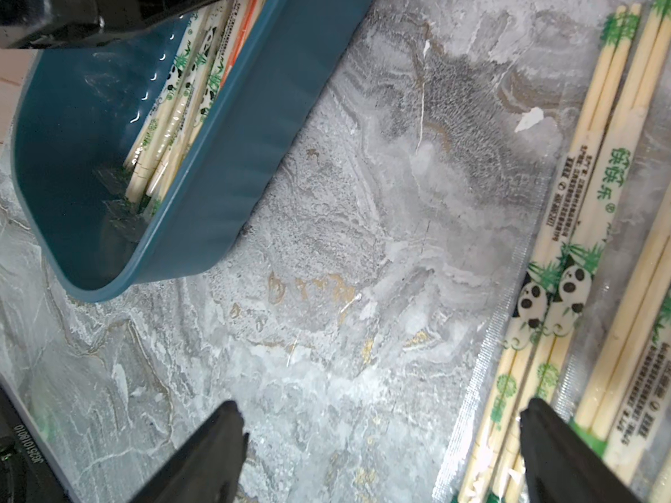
Seen from the wrist camera, the shallow dark teal plastic tray near <76, 124> is offset from the fingertips by 211 mm left.
The axial distance from the jaws to the shallow dark teal plastic tray near <76, 124> is 188 mm.
